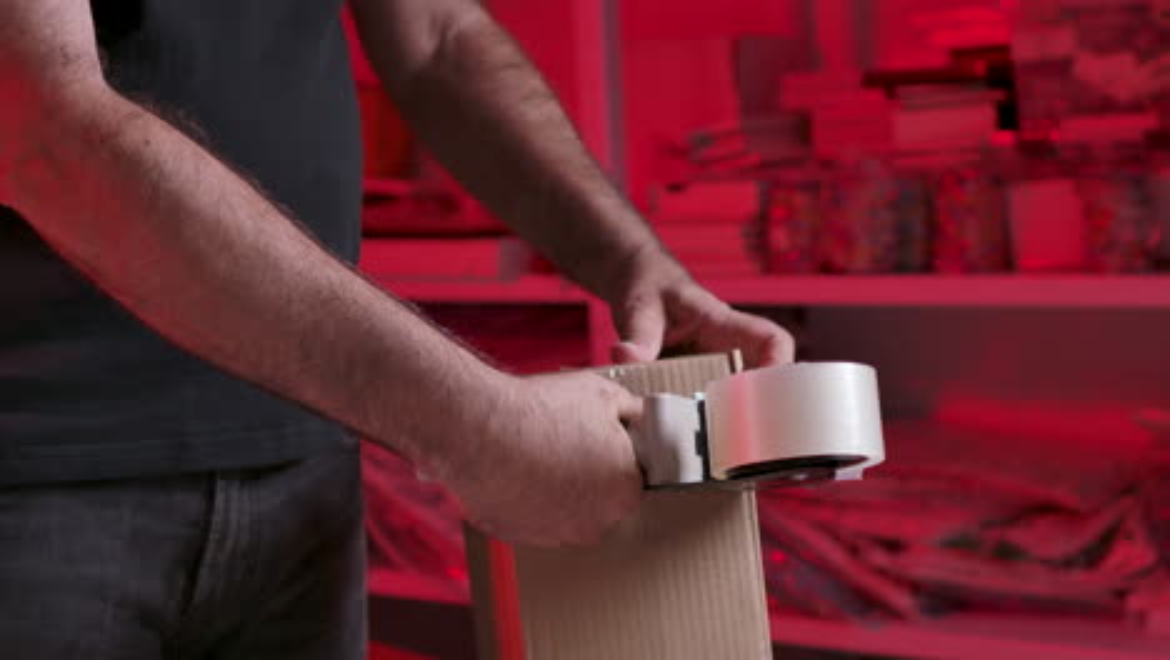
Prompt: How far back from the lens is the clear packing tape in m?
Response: 1.51 m.

